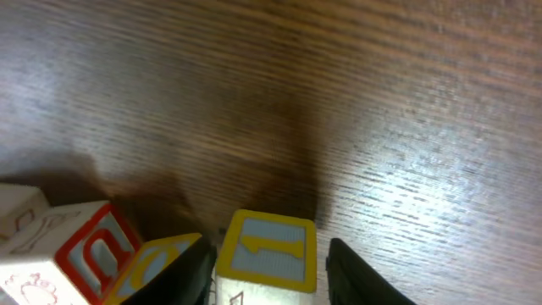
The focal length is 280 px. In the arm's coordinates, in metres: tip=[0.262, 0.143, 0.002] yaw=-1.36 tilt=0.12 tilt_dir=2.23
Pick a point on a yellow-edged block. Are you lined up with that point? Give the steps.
Yellow-edged block: at (158, 252)
Where the gripper would land: (268, 252)
Error right in the picture ~ -0.044 m
Error up in the picture ~ -0.010 m
Picture right, in the arm's axes = (cos(yaw), sin(yaw)) = (cos(-1.36), sin(-1.36)) = (0.209, -0.978)
Picture up, in the arm's axes = (-sin(yaw), cos(yaw)) = (0.978, 0.209)
Move = error right * picture right + error up * picture up = -0.044 * (0.209, -0.978) + (-0.010) * (0.978, 0.209) = (-0.019, 0.041) m
Goal = tip + move = (0.262, 0.143) + (-0.019, 0.041) = (0.243, 0.184) m
Length of the move = sqrt((-0.019)**2 + 0.041**2) = 0.045 m
Lined up (within 0.02 m)? 0.045 >= 0.02, so no
